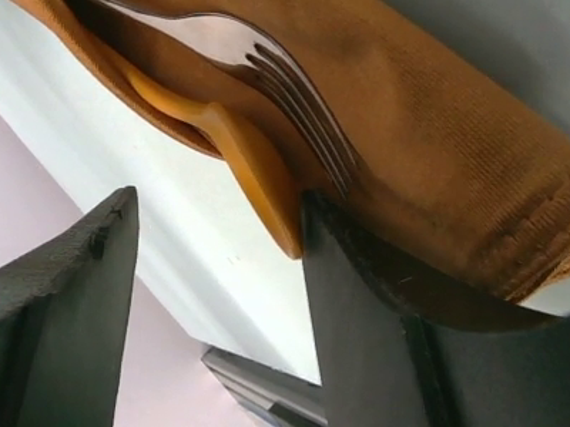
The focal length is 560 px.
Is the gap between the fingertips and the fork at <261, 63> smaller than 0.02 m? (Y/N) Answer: N
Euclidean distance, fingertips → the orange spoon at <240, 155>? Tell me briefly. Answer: From the end effector fingertips to the orange spoon at <240, 155> it is 0.020 m.
